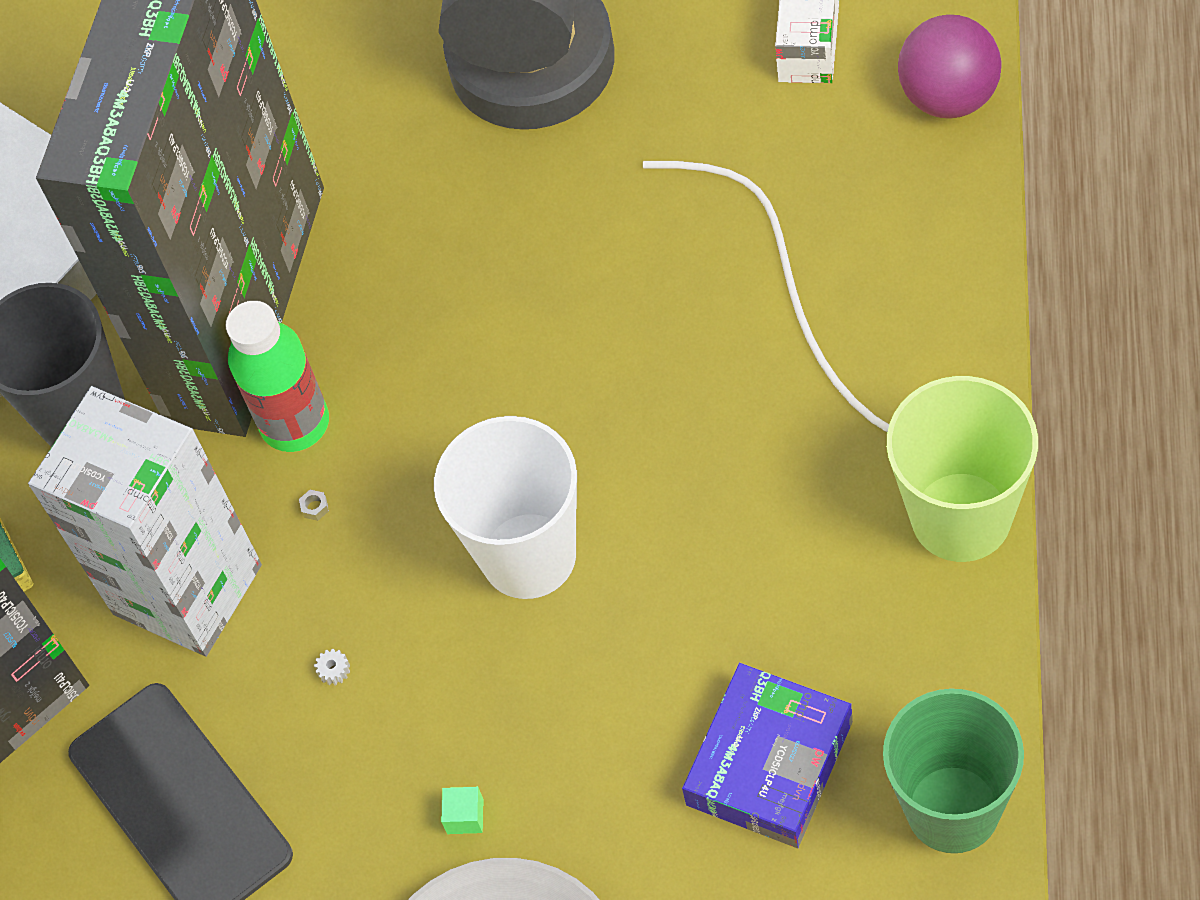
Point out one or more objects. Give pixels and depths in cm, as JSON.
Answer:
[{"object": "cup", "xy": [511, 501], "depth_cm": 169.5}]

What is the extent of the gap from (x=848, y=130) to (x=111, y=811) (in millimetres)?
646

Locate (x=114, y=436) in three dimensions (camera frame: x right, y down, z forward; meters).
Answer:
(-0.274, -0.008, 1.561)

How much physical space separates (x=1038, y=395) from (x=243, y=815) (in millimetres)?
1221

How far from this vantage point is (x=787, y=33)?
5.937ft

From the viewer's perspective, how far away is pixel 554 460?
1.64 meters

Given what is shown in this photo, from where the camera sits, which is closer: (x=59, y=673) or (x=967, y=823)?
(x=967, y=823)

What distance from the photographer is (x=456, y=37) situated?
1.77 meters

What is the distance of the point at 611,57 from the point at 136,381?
38.2 centimetres

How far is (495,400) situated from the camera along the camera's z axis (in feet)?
5.75

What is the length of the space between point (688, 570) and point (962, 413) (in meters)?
0.19

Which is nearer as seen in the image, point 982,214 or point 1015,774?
point 1015,774

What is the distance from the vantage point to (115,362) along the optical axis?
1799mm

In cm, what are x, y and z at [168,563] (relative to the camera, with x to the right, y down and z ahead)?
(-24.9, 6.5, 159.5)

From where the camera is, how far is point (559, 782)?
5.345 feet

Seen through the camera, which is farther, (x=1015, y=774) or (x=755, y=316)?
(x=755, y=316)

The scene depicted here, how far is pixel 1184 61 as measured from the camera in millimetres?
2802

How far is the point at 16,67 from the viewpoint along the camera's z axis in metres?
1.92
